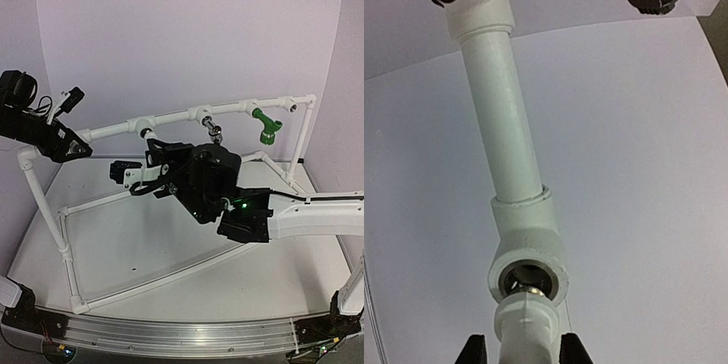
> What is the depth value of the white tee socket at 527,241? Give it in centimeters.
around 15 cm
> What's the z-distance of the spot at 580,48 from the camera? Give it in centimeters.
around 70 cm
> Which has the larger depth value, the spot at 433,360 or the spot at 467,43?
the spot at 433,360
> How much distance lies between the spot at 616,183 and the white tee socket at 527,241, point to point? Give it in centimeters.
around 52 cm
> What depth does the camera see the spot at 373,54 at? Give it in centimeters.
around 61 cm
> Along the viewing direction, how far away is the spot at 652,122? Give it in centimeters.
around 67 cm
> Determine whether the spot at 616,183 is positioned at a distance of less than 90 cm from the camera. (Y/N)
Y
> How far from the spot at 433,360 is the spot at 652,122? Give it in centimeters.
around 70 cm
